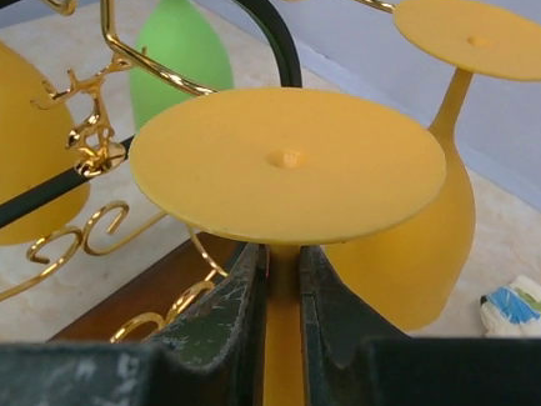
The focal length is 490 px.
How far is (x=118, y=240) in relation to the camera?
1.461 ft

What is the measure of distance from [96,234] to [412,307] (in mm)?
295

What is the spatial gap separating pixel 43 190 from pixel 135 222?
0.852 ft

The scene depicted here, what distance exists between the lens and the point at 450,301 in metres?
0.404

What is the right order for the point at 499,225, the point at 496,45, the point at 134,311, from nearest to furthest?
the point at 496,45 → the point at 134,311 → the point at 499,225

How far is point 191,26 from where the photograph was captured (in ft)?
1.106

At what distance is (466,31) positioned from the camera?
0.187m

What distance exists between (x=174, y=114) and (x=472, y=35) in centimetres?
12.4

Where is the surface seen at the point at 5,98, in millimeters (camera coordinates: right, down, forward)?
(-136, -54, 257)

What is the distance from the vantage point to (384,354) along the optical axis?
0.125 feet

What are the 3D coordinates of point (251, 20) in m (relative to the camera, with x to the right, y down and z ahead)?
(-0.028, -0.279, 0.741)

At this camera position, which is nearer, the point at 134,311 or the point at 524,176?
the point at 134,311

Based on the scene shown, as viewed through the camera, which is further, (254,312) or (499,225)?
(499,225)

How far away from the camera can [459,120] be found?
1.790 feet

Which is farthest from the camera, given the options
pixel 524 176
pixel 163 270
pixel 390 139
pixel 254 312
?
pixel 524 176

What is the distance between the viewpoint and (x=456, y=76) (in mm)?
207

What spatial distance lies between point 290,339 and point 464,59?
118mm

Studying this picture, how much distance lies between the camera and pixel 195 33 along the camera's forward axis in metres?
0.339

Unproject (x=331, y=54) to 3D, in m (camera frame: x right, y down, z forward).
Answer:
(0.084, -0.203, 0.657)

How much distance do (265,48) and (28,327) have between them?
47.3 centimetres

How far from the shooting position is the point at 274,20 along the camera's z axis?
24.3 centimetres

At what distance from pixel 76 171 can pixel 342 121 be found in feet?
0.418

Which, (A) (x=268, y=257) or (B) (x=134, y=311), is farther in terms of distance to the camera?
(B) (x=134, y=311)
